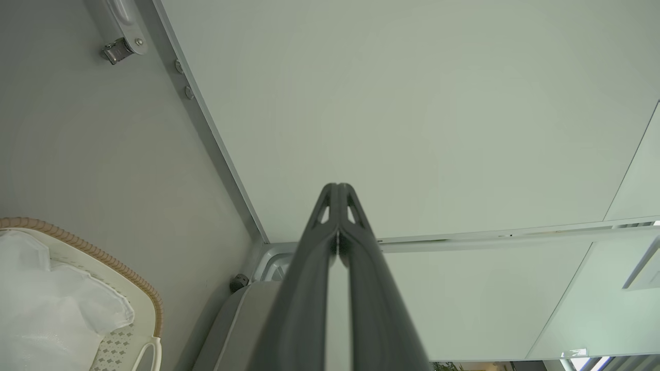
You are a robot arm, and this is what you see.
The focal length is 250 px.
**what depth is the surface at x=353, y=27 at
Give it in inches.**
22.5 in

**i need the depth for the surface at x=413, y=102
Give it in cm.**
64.6 cm

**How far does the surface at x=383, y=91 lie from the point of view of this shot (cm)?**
64.2 cm

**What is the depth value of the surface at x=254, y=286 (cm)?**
78.5 cm

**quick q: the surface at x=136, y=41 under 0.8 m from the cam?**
yes

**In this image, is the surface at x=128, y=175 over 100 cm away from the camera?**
no

